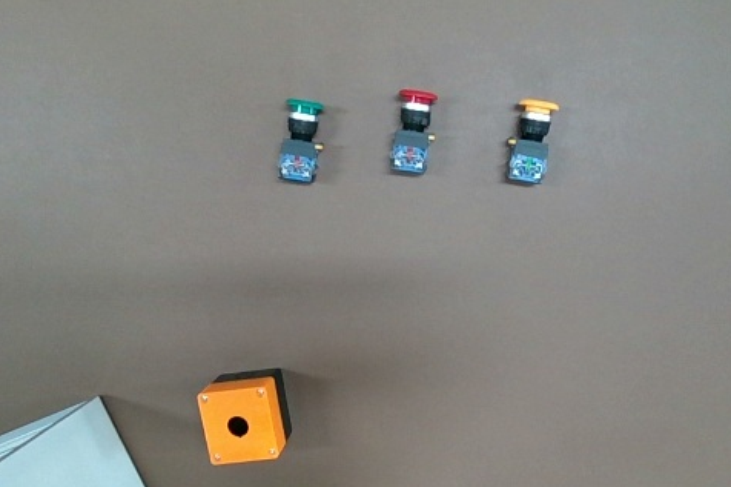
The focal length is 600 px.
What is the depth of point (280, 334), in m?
0.643
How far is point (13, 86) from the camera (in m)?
0.602
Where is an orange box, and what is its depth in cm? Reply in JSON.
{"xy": [244, 415], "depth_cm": 59.5}
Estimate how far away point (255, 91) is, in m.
0.594
